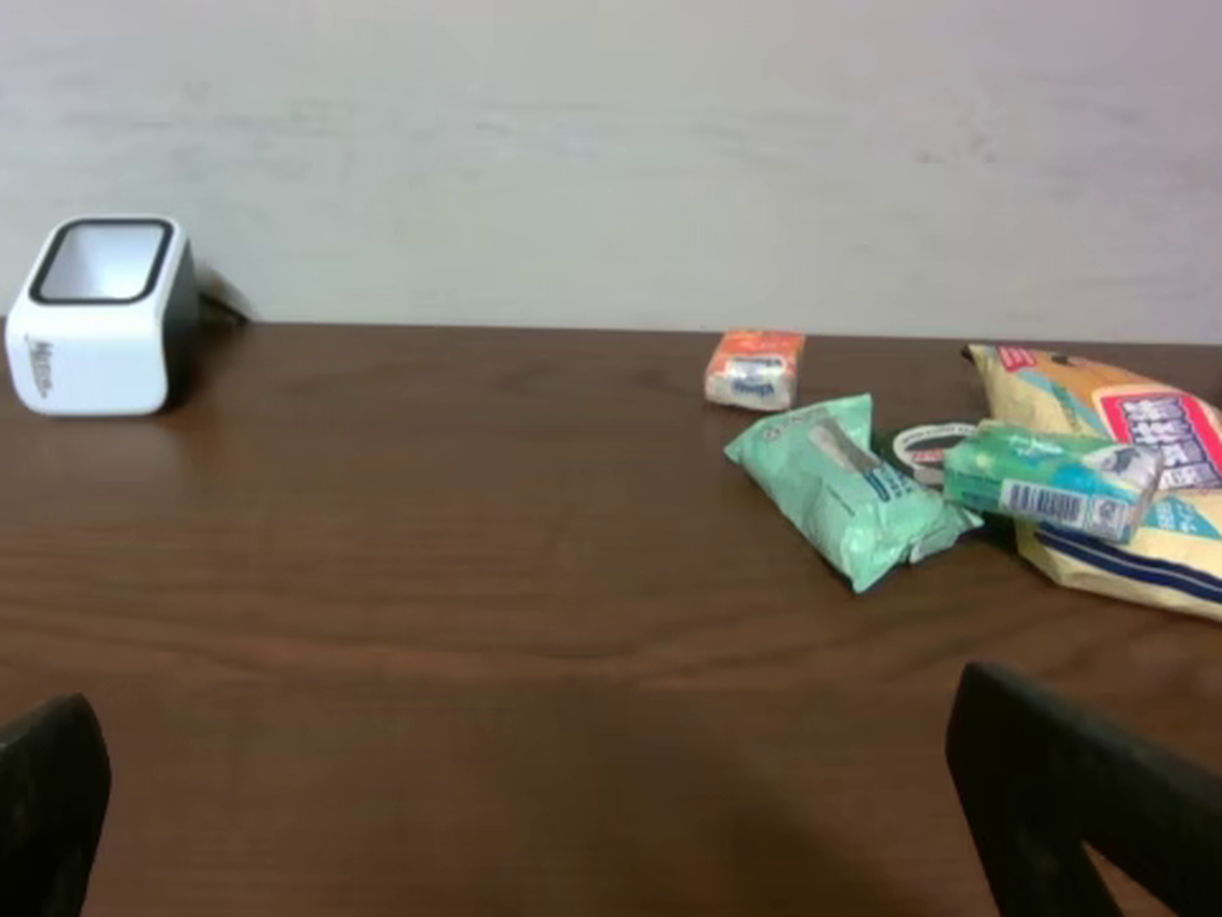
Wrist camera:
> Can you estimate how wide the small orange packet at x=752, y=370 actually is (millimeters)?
about 55mm
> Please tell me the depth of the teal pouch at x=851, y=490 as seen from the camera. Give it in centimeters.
about 37.6cm
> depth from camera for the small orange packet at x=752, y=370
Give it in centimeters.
about 50.1cm
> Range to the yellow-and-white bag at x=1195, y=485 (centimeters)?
about 37.6cm
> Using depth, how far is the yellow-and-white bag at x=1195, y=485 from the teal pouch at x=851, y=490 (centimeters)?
about 16.0cm
